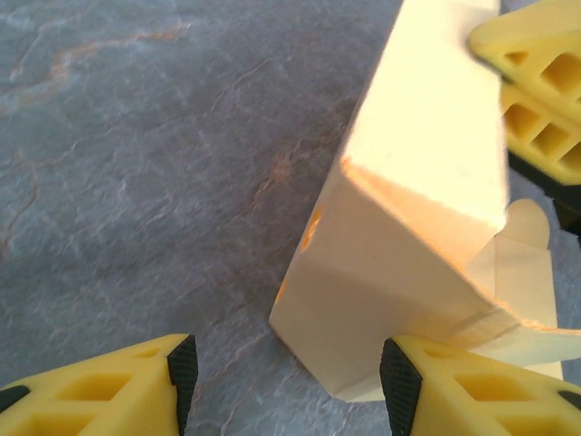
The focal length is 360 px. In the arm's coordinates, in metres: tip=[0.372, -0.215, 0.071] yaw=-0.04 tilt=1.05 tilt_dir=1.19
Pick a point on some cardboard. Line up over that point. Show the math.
Cardboard: pixel (410, 204)
Spot straight below the gripper: (217, 372)
Gap right in the picture ~ 0.008 m
Gap up in the picture ~ 0.025 m
Picture right, in the arm's axes = (cos(yaw), sin(yaw)) = (cos(-0.04), sin(-0.04)) = (0.999, -0.040)
Picture up, in the arm's axes = (-sin(yaw), cos(yaw)) = (0.040, 0.999)
Move = gap right * picture right + gap up * picture up = 0.008 * (0.999, -0.040) + 0.025 * (0.040, 0.999) = (0.009, 0.025) m
Goal = tip + move = (0.372, -0.215) + (0.009, 0.025) = (0.381, -0.190) m
Length of the move = sqrt(0.009**2 + 0.025**2) = 0.027 m
Lined up before the move (within 0.02 m)? 0.027 >= 0.02, so no
